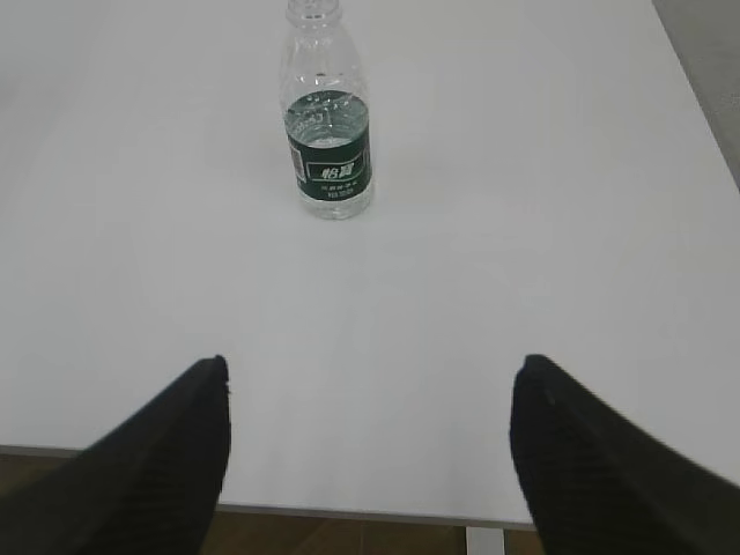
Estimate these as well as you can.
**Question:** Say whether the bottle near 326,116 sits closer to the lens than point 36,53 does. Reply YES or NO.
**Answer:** YES

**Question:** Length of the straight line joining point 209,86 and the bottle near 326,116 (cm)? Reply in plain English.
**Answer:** The vector from point 209,86 to the bottle near 326,116 has a length of 22.4 cm.

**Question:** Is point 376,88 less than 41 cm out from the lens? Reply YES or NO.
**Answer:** NO

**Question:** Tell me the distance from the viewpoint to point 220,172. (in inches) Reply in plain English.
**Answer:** Point 220,172 has a depth from the camera of 18.7 in.

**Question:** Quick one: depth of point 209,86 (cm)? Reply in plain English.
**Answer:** Point 209,86 lies at roughly 54.1 cm from the camera.

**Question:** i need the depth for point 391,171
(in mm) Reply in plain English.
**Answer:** The camera is separated from point 391,171 by 475 mm.

